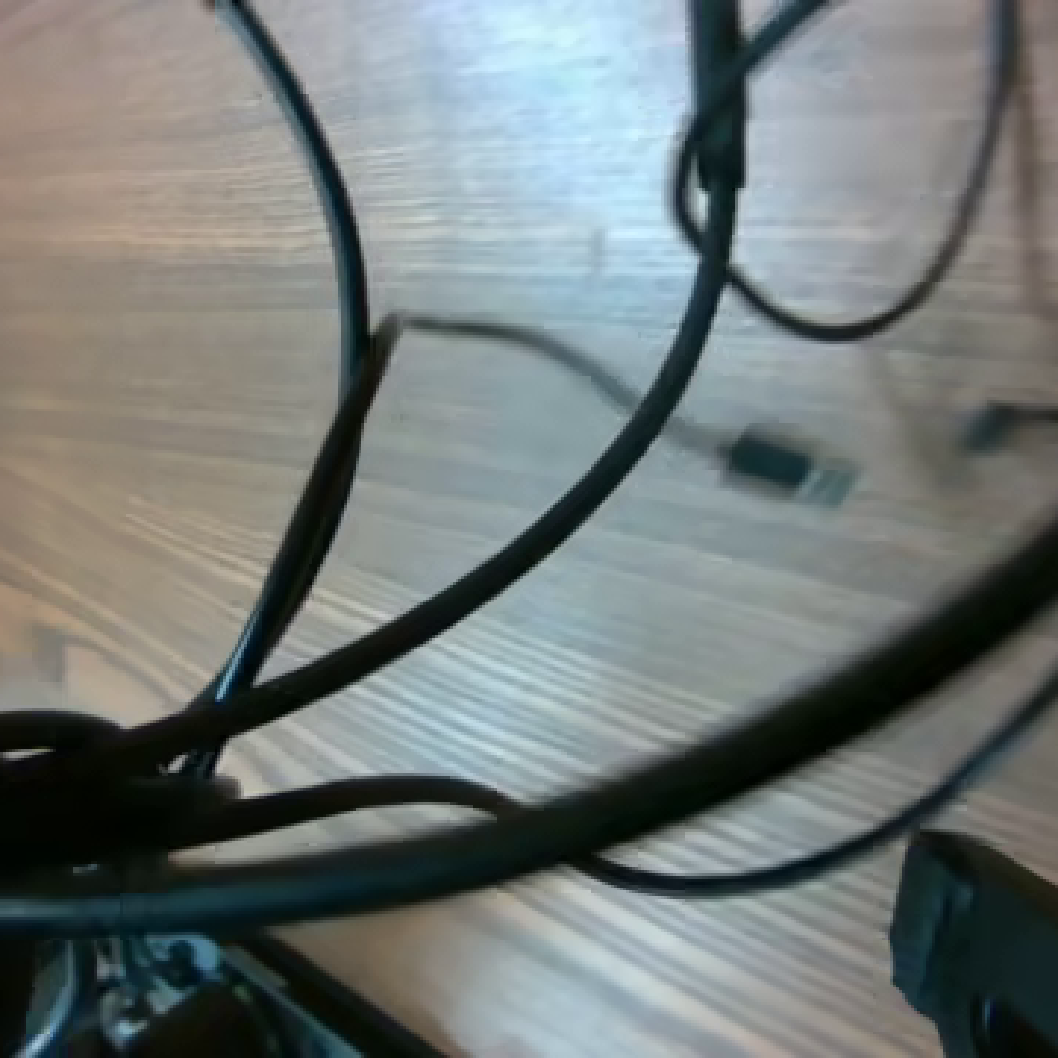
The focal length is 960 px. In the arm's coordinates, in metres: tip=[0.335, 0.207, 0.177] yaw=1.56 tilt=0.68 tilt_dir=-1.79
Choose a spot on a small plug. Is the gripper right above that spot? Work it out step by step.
Small plug: at (792, 465)
Where the gripper would land: (959, 495)
Offset right in the image ≈ -0.043 m
Offset up in the image ≈ 0.001 m
Image right, in the arm's axes = (cos(yaw), sin(yaw)) = (cos(1.56), sin(1.56)) = (0.011, 1.000)
Image up, in the arm's axes = (-sin(yaw), cos(yaw)) = (-1.000, 0.011)
Move = offset right × image right + offset up × image up = -0.043 × (0.011, 1.000) + 0.001 × (-1.000, 0.011) = (-0.001, -0.043) m
New position = tip + move = (0.335, 0.207) + (-0.001, -0.043) = (0.334, 0.164) m
Length of the move = √((-0.001)² + (-0.043)²) = 0.043 m
Lined up (within 0.02 m)? 0.043 ≥ 0.02, so no
